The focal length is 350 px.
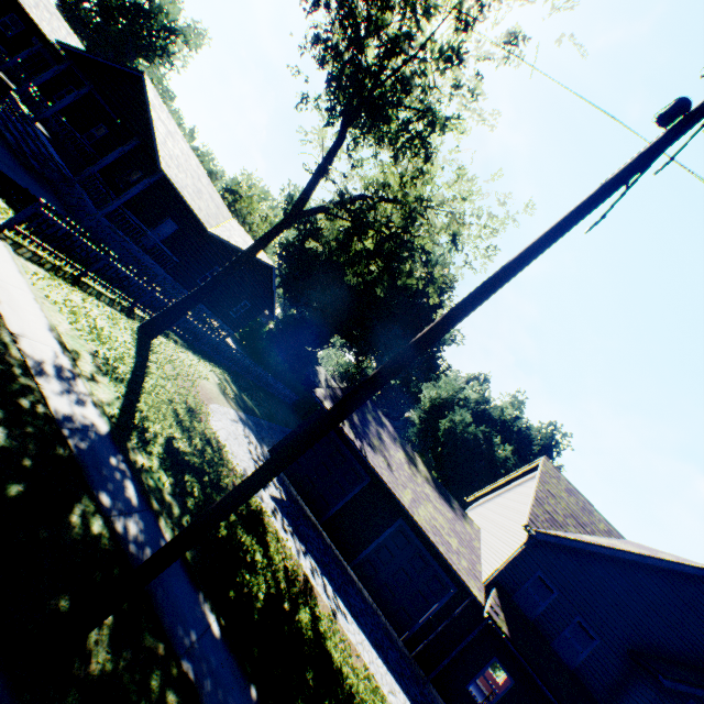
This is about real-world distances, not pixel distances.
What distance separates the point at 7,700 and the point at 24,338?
5936 millimetres

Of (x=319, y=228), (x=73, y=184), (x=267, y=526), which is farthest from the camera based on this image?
(x=319, y=228)

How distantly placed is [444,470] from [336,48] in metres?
51.2

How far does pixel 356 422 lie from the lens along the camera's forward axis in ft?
56.6

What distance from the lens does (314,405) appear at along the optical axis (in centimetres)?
3853

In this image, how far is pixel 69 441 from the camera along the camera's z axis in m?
5.88

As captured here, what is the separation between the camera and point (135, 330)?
40.8ft

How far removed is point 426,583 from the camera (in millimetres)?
14688

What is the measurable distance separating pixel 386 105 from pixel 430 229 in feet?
24.6

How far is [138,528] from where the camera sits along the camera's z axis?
19.1ft

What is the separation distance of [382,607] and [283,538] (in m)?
6.90

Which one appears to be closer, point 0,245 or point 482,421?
point 0,245

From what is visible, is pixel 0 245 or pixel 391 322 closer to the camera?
pixel 0 245

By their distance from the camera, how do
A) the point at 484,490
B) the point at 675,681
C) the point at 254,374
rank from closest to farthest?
the point at 675,681 → the point at 484,490 → the point at 254,374

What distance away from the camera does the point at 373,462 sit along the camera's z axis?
1520cm

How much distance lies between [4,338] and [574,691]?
66.2ft

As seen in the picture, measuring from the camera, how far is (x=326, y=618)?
32.0 ft

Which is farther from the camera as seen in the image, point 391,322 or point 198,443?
point 391,322

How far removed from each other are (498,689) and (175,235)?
3346 cm

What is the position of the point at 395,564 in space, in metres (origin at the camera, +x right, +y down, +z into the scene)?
(1.85, 9.06, 14.98)

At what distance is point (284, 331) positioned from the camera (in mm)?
45094

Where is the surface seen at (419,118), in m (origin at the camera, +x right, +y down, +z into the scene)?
(2.47, -8.53, 12.85)

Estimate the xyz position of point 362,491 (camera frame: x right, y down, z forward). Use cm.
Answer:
(47, 628, 1588)
